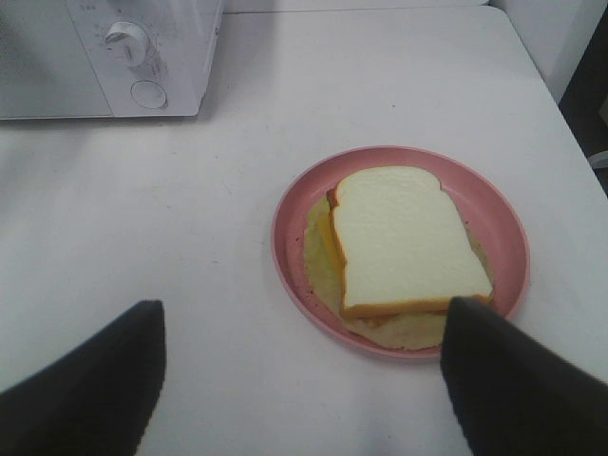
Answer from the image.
The white microwave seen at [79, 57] lies roughly 443 mm from the fingertips.
The along-axis distance from the fingertips to the pink plate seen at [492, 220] works out to 284 mm.
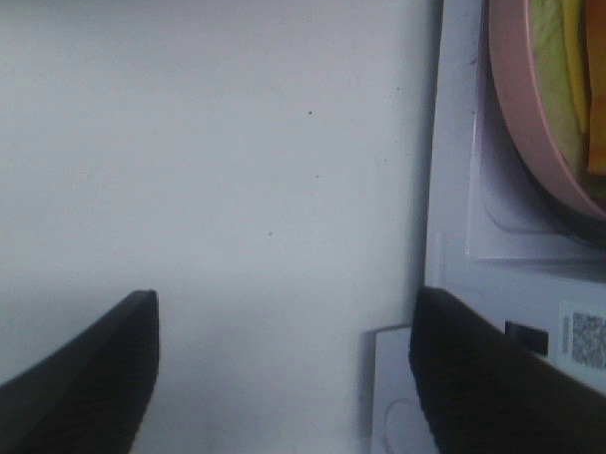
The pink plate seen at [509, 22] lies roughly 192 mm from the fingertips.
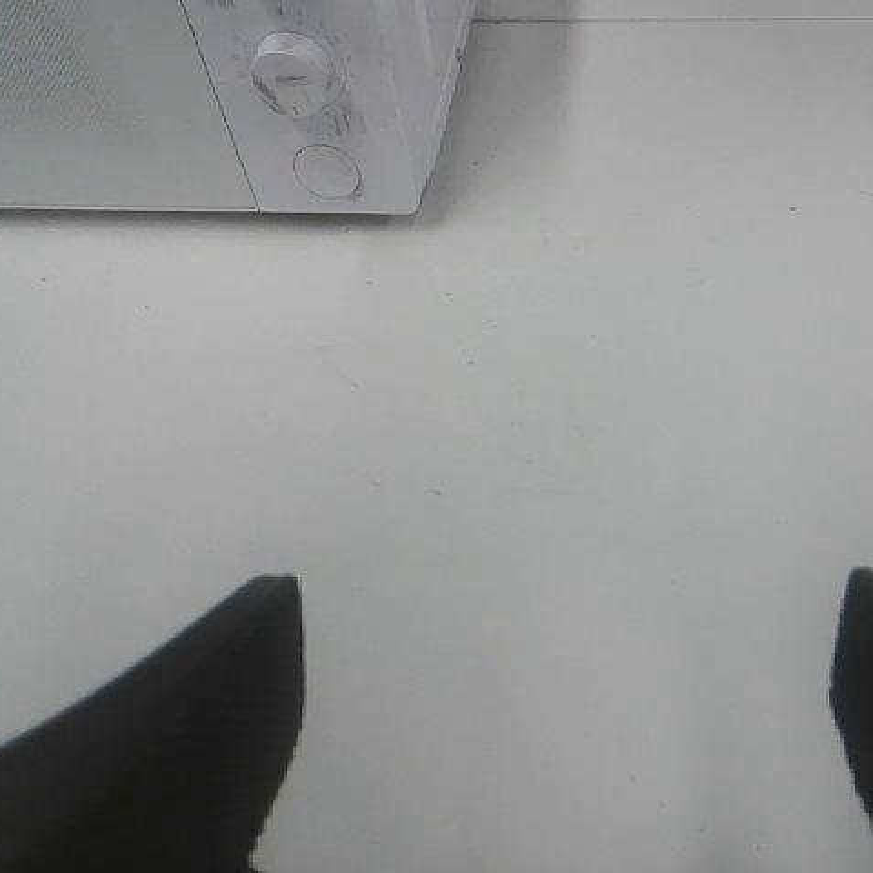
The timer knob lies roughly 393 mm from the fingertips.
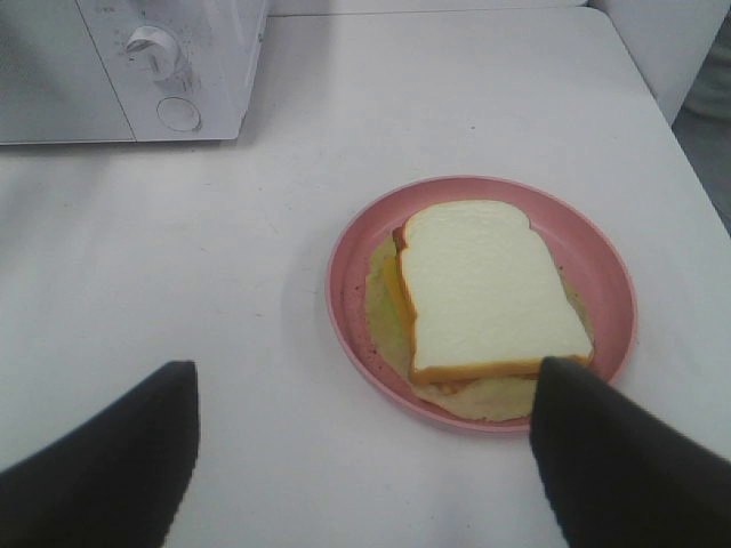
The pink plate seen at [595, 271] lies roughly 340 mm from the fingertips.
